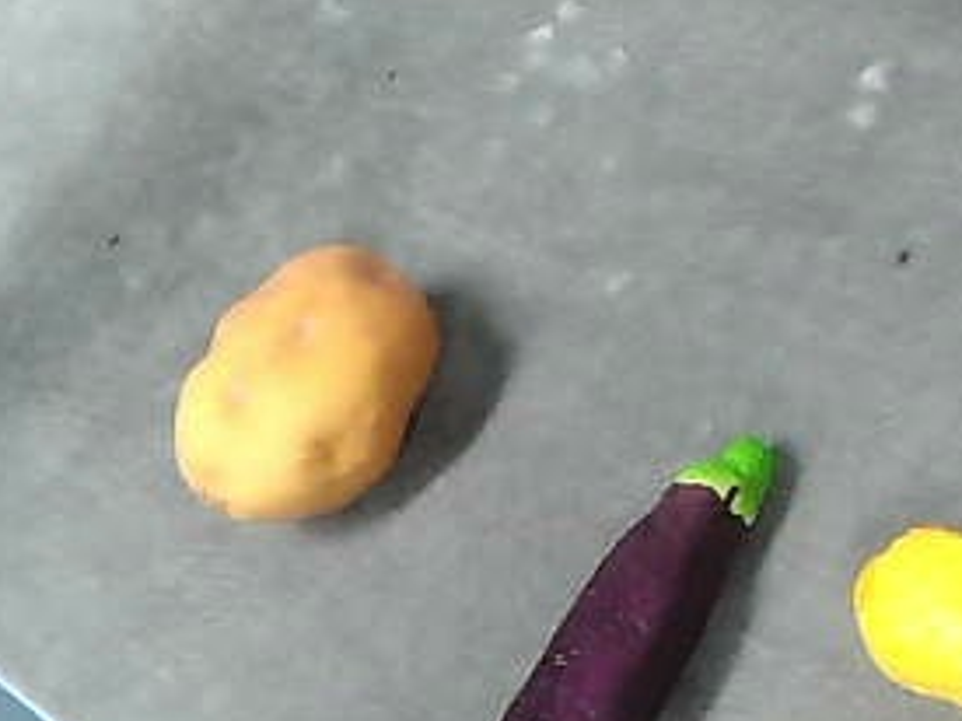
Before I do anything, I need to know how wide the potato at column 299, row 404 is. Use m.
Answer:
0.066 m
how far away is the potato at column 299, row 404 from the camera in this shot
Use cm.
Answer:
46.2 cm
